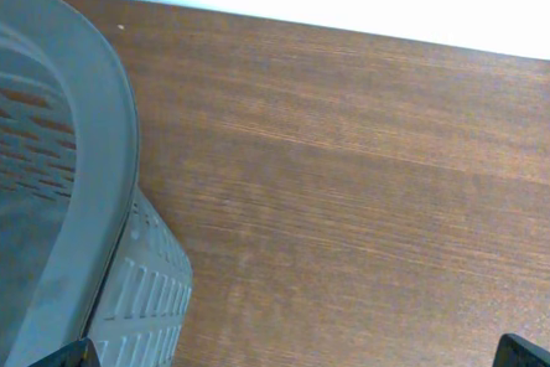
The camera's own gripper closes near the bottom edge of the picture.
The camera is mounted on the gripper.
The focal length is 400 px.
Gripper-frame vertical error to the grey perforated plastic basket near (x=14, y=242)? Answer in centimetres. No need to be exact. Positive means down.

12

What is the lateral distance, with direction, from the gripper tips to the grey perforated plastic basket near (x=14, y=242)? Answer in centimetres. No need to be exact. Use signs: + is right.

-27

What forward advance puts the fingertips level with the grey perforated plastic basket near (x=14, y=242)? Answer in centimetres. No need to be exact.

26

